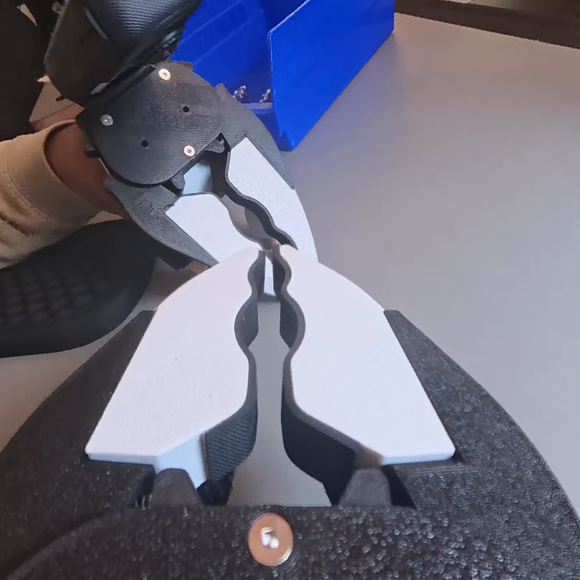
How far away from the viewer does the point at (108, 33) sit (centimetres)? roughly 11.4cm
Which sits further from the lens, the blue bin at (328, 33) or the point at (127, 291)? the blue bin at (328, 33)
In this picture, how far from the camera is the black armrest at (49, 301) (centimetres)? roughly 27.2cm
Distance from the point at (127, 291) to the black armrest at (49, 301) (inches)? roughly 2.4in
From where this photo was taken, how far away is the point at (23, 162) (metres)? roughly 0.270m
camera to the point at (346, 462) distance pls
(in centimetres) roughly 6.9cm
